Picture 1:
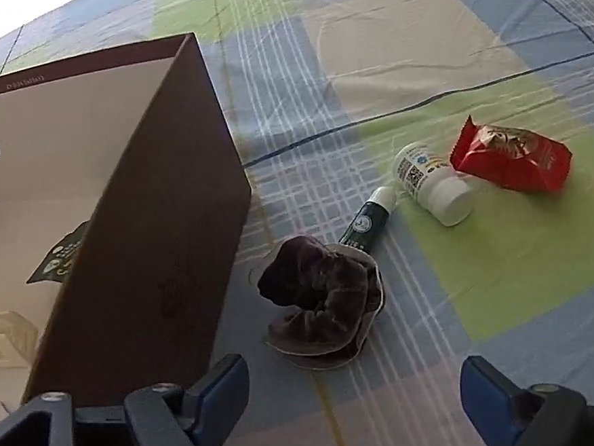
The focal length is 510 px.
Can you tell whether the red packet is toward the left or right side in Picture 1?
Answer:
right
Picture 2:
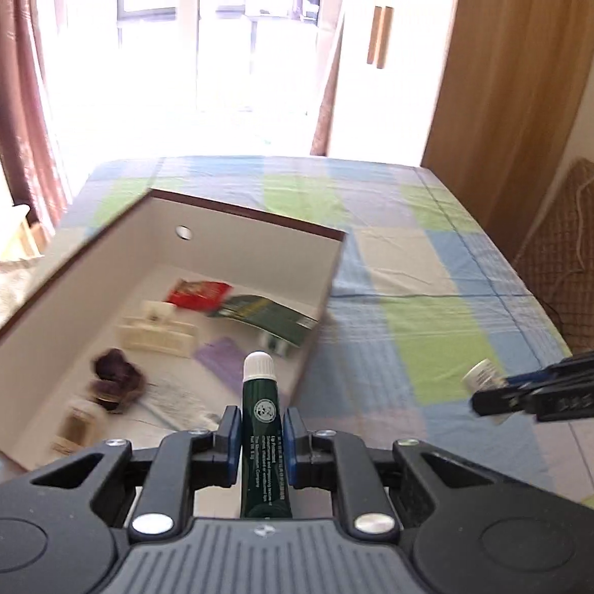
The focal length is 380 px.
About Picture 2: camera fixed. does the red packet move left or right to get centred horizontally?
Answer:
right
